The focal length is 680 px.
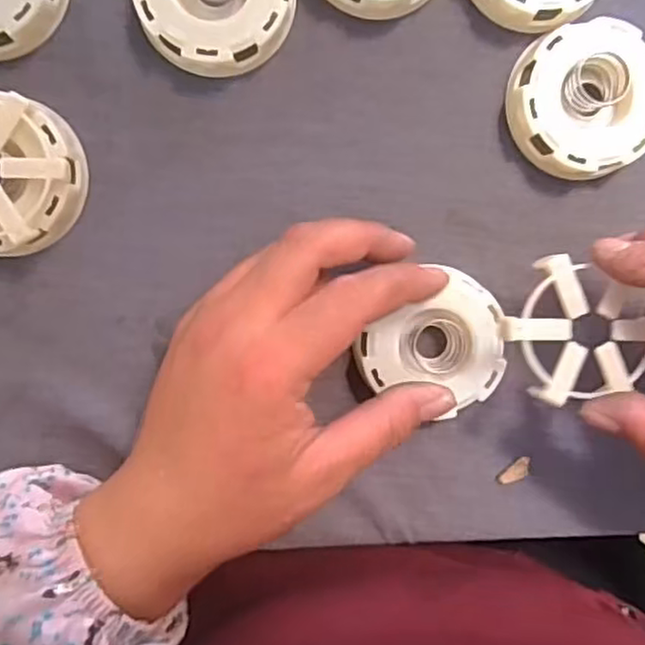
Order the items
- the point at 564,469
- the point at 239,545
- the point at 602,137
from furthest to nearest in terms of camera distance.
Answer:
the point at 564,469 > the point at 602,137 > the point at 239,545

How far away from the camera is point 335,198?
0.304 metres

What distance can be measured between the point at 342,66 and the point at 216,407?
15.9cm

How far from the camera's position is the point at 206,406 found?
9.60 inches

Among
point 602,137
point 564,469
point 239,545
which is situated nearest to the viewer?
point 239,545

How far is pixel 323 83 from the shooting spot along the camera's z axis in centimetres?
29.5

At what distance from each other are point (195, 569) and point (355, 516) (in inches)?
3.56

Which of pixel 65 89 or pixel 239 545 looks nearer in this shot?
pixel 239 545

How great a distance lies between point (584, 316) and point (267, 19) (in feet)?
0.572

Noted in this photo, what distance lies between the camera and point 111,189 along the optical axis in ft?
0.982

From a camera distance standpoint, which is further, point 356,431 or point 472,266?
point 472,266

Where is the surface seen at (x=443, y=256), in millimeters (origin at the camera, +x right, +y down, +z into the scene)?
(55, -31, 308)

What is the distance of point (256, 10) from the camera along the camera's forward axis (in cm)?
27.3

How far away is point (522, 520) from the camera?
326 millimetres

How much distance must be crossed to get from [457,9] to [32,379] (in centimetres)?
25.0

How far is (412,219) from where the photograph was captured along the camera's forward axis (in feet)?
1.005

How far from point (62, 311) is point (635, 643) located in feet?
0.881

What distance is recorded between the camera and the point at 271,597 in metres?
0.294

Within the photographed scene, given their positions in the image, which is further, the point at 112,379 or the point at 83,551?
the point at 112,379

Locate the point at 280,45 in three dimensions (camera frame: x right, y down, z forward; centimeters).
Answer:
(-1.8, -12.1, 29.1)

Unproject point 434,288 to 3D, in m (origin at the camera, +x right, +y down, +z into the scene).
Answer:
(0.045, -0.014, 0.271)

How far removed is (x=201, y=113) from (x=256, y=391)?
0.438ft

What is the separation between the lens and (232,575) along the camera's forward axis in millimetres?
312
